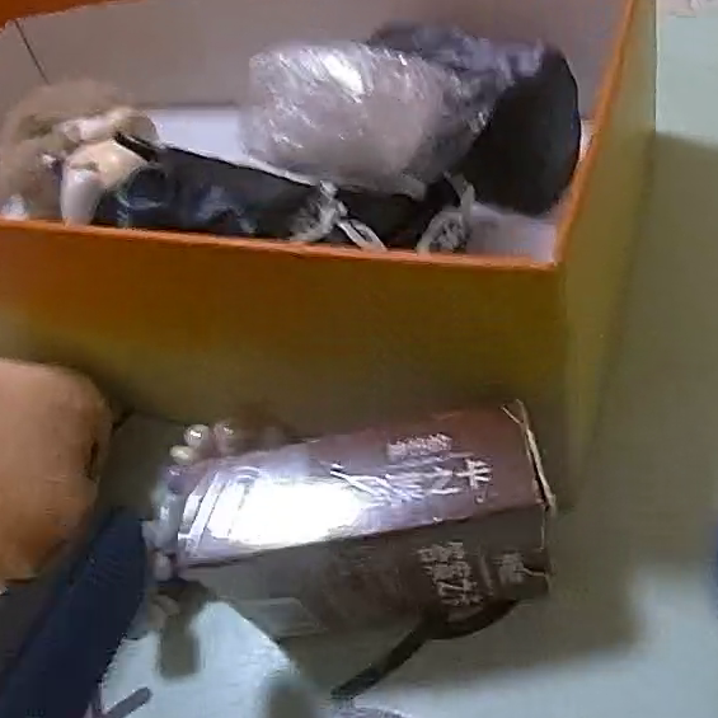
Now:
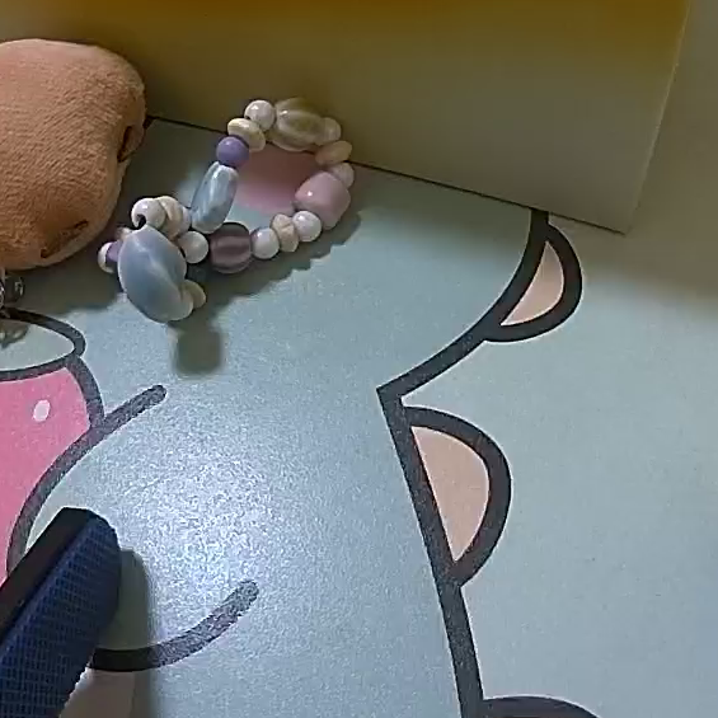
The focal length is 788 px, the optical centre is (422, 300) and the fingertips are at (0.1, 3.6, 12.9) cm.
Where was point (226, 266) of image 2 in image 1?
[194, 579]
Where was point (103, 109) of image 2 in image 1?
[68, 433]
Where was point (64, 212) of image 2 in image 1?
[43, 537]
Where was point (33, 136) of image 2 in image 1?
[9, 469]
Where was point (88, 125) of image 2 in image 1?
[55, 451]
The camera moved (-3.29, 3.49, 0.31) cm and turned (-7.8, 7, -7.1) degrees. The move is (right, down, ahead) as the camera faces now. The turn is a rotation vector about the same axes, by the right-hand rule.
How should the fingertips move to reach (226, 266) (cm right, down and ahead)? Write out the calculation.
Same point in image 1: (194, 579)
Lens distortion: too large to triangulate
Estimated depth ≈ 14.1 cm
Right of the camera = (x - centre x) * depth / focal length = (226 - 422) * 14.1 / 788 = -3.5 cm
Down from the camera = (y - centre y) * depth / focal length = (266 - 300) * 14.1 / 788 = -0.6 cm
From the fingertips = (right, down, depth) - fingertips = (-3.5, -0.6, 14.1) - (0.1, 3.6, 12.9) = (-3.6, -4.2, 1.2) cm
Between the fingers? no
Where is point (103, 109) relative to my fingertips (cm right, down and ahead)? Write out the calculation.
Same point in image 1: (68, 433)
Lens distortion: too large to triangulate
Estimated depth ≈ 13.9 cm
Right of the camera ≈ -6.1 cm
Down from the camera ≈ -3.7 cm
From the fingertips = (right, down, depth) - fingertips = (-6.1, -3.7, 13.9) - (0.1, 3.6, 12.9) = (-6.2, -7.3, 1.0) cm
Between the fingers? no
